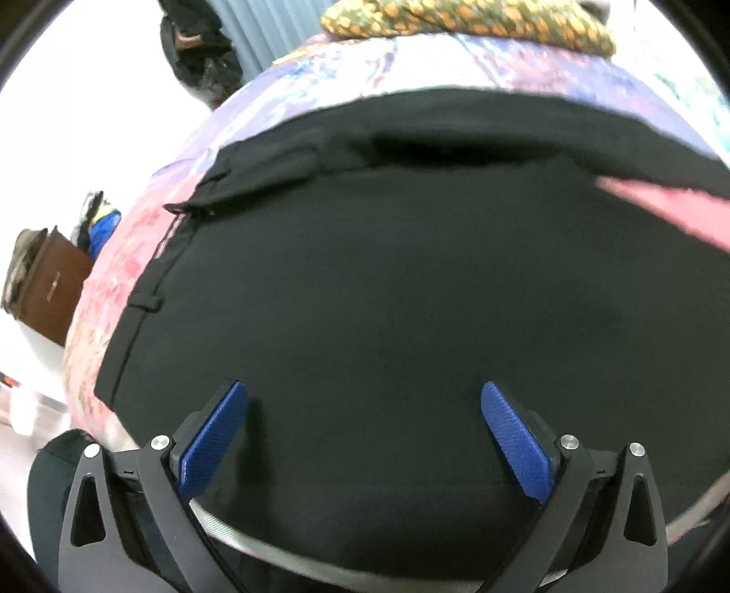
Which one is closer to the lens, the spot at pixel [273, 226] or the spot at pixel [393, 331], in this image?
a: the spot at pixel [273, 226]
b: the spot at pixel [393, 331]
b

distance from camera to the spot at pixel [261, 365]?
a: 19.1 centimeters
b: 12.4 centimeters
b

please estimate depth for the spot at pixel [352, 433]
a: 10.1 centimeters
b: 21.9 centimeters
a

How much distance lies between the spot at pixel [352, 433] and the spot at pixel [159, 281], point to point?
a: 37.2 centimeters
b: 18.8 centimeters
b

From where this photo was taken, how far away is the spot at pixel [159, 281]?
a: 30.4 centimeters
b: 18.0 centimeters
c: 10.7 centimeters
b

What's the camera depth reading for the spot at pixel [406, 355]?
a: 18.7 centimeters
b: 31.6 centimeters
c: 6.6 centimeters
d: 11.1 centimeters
d

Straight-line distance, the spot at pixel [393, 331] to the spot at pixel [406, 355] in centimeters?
1.2 centimeters

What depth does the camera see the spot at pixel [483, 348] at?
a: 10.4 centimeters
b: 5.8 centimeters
a

